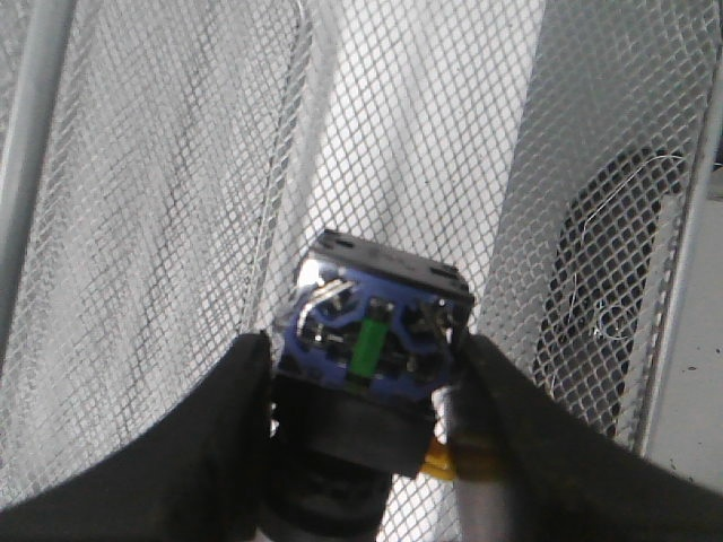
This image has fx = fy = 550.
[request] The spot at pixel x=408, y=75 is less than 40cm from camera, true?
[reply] yes
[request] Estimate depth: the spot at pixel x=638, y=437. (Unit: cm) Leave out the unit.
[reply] 17
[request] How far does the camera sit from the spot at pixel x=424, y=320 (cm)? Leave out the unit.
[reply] 11
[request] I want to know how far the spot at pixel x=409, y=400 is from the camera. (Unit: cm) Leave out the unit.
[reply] 11
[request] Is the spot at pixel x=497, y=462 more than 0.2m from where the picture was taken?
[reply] no
